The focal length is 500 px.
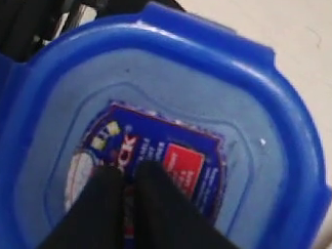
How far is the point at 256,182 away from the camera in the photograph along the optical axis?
0.409ft

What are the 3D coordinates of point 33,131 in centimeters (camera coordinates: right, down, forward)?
(-3.1, 0.2, 11.7)

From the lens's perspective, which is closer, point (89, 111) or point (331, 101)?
point (89, 111)

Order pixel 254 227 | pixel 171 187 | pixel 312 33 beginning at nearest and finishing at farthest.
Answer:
pixel 171 187, pixel 254 227, pixel 312 33

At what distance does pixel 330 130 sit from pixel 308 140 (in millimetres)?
191

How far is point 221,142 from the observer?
121 millimetres

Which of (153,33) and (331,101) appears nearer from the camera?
(153,33)

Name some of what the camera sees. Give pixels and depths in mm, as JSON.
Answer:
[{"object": "blue lid", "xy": [264, 124], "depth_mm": 122}]

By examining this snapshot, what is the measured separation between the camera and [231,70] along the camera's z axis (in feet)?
0.390

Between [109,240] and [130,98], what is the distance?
42mm

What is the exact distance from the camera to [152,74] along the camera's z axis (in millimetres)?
118

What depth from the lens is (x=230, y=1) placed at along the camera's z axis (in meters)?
0.301

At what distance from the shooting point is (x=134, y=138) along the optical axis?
119mm

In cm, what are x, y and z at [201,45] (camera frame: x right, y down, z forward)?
(0.8, -1.8, 11.7)

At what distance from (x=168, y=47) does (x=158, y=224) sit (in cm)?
4.5

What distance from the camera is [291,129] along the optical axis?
122mm

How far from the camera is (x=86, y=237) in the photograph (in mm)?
83

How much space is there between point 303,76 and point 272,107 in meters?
0.191
